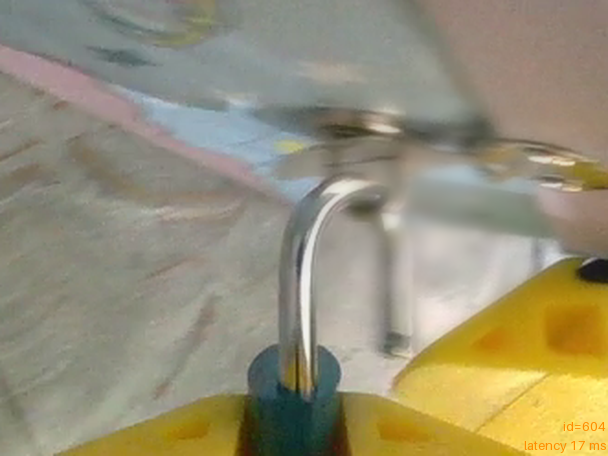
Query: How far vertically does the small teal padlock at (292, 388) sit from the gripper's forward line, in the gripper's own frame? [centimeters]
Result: up: 1.4
